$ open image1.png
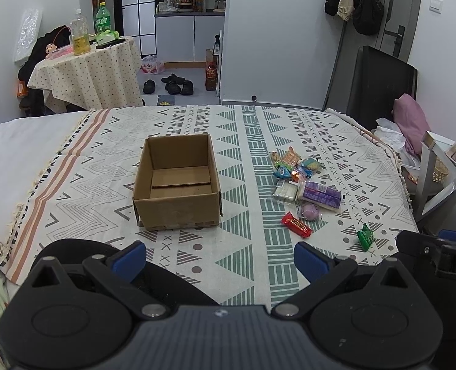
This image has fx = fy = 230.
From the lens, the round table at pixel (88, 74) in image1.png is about 75.9 centimeters away.
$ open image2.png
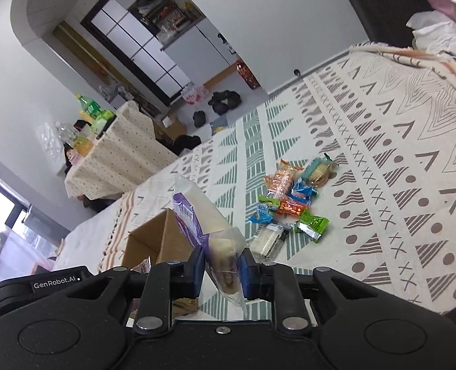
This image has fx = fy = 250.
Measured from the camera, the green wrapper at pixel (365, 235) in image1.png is 41.3 centimeters away.
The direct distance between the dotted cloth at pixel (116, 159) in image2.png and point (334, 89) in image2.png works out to 93.2 centimeters.
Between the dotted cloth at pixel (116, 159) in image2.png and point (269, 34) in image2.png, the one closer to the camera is the dotted cloth at pixel (116, 159) in image2.png.
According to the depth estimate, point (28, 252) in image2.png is 210.2 centimeters from the camera.
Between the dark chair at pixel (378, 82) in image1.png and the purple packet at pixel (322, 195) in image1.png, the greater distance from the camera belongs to the dark chair.
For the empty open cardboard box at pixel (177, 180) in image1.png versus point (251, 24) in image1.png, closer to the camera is the empty open cardboard box at pixel (177, 180) in image1.png.
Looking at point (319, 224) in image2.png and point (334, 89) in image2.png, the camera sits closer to point (319, 224) in image2.png.
